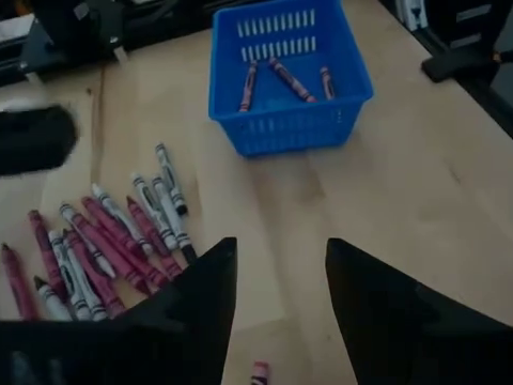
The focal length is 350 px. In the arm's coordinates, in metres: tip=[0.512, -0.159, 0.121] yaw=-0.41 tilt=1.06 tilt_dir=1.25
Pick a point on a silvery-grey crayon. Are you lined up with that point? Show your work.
Silvery-grey crayon: pixel (150, 204)
Spot straight below the gripper: (304, 358)
Gap right in the image ≈ -0.107 m
Gap up in the image ≈ 0.111 m
Image right, in the arm's axes = (cos(yaw), sin(yaw)) = (cos(-0.41), sin(-0.41)) = (0.917, -0.399)
Image up, in the arm's axes = (-sin(yaw), cos(yaw)) = (0.399, 0.917)
Move = gap right × image right + gap up × image up = -0.107 × (0.917, -0.399) + 0.111 × (0.399, 0.917) = (-0.054, 0.144) m
Goal = tip + move = (0.512, -0.159) + (-0.054, 0.144) = (0.458, -0.015) m
Length of the move = √((-0.054)² + 0.144²) = 0.154 m
Lined up (within 0.02 m)? 0.154 ≥ 0.02, so no
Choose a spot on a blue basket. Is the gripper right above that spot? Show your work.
Blue basket: pixel (295, 31)
Spot straight below the gripper: (304, 358)
Gap right in the image ≈ 0.022 m, ignoring height (the point only appears left of the landing spot because of the viewpoint)
Gap up in the image ≈ 0.284 m
Image right, in the arm's axes = (cos(yaw), sin(yaw)) = (cos(-0.41), sin(-0.41)) = (0.917, -0.399)
Image up, in the arm's axes = (-sin(yaw), cos(yaw)) = (0.399, 0.917)
Move = gap right × image right + gap up × image up = 0.022 × (0.917, -0.399) + 0.284 × (0.399, 0.917) = (0.133, 0.252) m
Goal = tip + move = (0.512, -0.159) + (0.133, 0.252) = (0.645, 0.093) m
Length of the move = √(0.133² + 0.252²) = 0.285 m
Lined up (within 0.02 m)? 0.285 ≥ 0.02, so no
